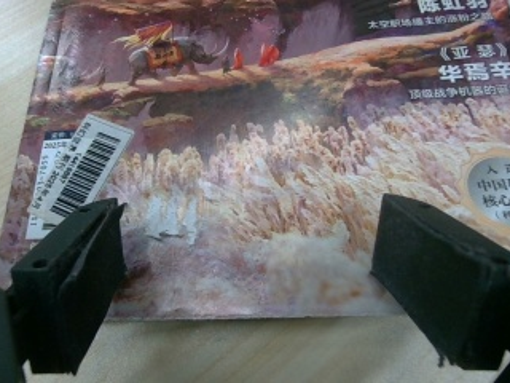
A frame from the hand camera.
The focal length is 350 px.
**How much distance lies between the magazine at column 292, row 107 and the white barcode sticker at column 70, row 189, point to point in centimeters?**
That's roughly 8 cm.

**How far away does the magazine sit from the point where this was shot in centimeters?**
Approximately 12 cm.

**Measure the white barcode sticker at column 70, row 189 for me, longest side. (in centimeters)**
I make the white barcode sticker at column 70, row 189 about 4 cm.

**I'd like the distance from the camera to the white barcode sticker at column 70, row 189. (in centimeters)**
Looks like 12 cm.

